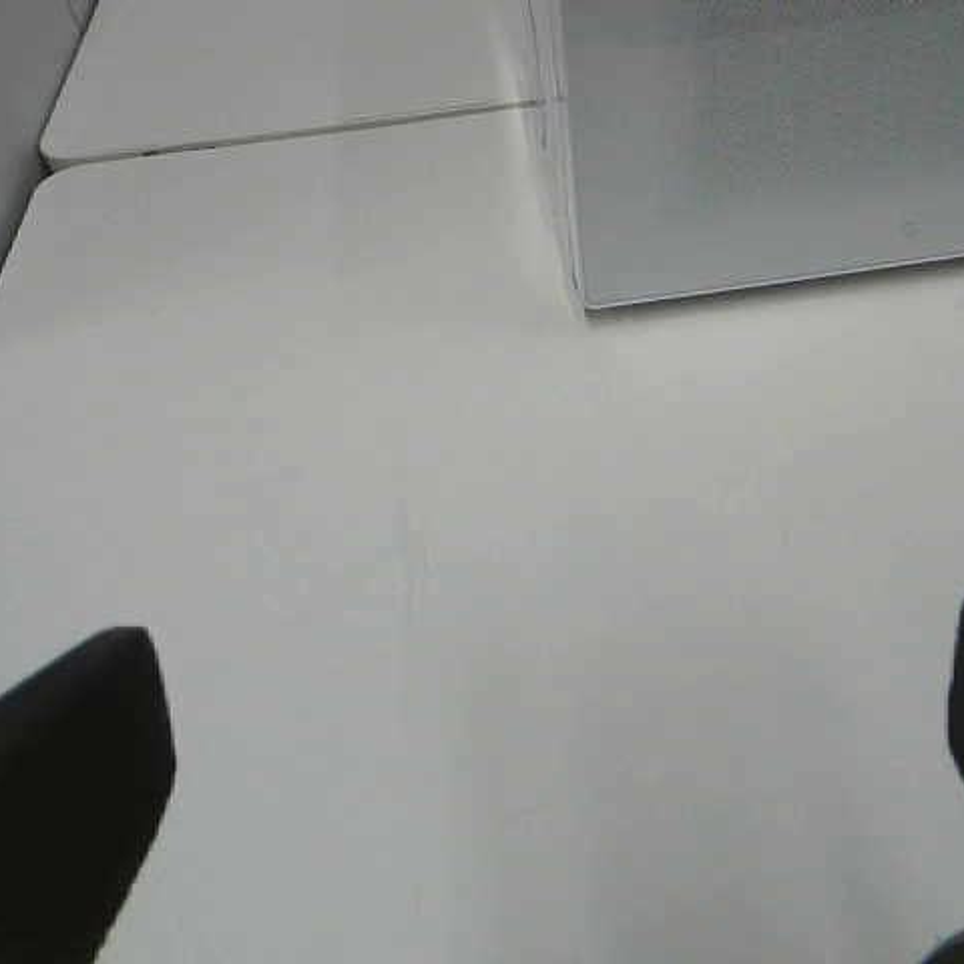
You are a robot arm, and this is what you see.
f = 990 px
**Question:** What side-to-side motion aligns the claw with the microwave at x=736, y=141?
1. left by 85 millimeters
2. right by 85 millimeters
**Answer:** 2. right by 85 millimeters

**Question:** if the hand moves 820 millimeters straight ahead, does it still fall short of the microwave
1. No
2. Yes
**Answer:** 1. No

